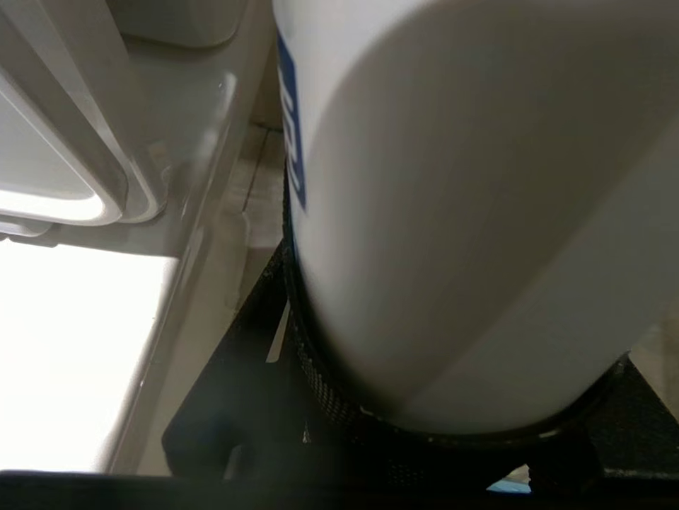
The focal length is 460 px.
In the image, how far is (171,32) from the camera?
0.643ft

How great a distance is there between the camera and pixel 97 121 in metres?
0.115

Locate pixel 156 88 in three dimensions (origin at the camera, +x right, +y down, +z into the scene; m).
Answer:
(-0.080, -0.073, 0.205)

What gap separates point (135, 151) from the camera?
134 millimetres

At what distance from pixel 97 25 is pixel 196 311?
0.130 m

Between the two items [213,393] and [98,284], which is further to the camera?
[98,284]

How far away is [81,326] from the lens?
0.191 meters

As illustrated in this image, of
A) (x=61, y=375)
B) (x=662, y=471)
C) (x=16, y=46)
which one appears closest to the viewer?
(x=662, y=471)

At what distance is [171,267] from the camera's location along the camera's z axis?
0.199 meters

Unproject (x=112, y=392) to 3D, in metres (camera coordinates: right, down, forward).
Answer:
(-0.090, 0.054, 0.185)

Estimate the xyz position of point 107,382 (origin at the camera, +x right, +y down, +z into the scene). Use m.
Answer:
(-0.092, 0.050, 0.186)

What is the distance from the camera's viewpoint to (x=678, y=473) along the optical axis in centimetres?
6.5

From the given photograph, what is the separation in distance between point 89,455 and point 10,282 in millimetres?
76

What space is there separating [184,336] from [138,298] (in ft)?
0.079

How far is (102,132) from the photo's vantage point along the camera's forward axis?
119 mm

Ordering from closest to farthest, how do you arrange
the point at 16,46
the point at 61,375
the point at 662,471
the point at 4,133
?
the point at 662,471 < the point at 16,46 < the point at 4,133 < the point at 61,375

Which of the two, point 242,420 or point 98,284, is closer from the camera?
point 242,420

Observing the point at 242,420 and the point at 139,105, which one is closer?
the point at 242,420

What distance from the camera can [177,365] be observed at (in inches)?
7.80

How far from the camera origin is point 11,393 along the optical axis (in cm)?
18.3

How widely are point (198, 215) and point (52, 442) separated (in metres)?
0.104

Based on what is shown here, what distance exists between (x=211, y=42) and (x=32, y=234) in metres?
0.108

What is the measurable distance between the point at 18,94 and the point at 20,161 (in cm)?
4.8
